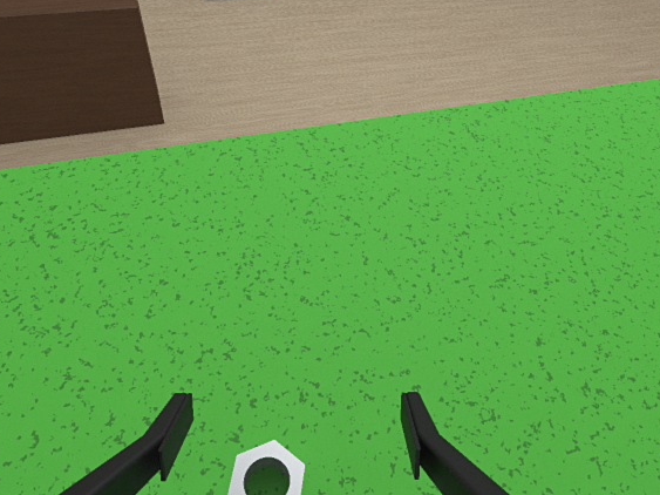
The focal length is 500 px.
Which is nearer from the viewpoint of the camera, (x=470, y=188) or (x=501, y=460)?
(x=501, y=460)

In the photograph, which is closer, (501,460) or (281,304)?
(501,460)

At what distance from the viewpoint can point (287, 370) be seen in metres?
0.223

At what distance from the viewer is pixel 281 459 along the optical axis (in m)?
0.187

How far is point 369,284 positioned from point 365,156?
0.096 metres

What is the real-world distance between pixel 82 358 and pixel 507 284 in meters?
0.207

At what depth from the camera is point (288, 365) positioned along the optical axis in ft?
0.737

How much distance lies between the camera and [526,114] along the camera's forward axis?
0.355 meters

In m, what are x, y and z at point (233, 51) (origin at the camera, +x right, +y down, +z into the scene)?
(-0.388, -0.793, 2.040)

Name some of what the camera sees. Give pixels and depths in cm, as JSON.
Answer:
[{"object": "nut", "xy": [251, 466], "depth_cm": 18.7}]

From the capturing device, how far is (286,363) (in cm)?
22.5

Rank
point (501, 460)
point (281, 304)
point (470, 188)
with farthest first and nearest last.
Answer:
point (470, 188)
point (281, 304)
point (501, 460)

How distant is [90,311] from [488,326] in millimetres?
189

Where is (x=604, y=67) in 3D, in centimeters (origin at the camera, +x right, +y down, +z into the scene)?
(120.6, -79.1, 219.0)

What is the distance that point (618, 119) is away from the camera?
0.360m

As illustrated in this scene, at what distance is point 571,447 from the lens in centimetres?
21.1

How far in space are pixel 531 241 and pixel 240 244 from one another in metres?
0.162

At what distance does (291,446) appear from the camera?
203 mm
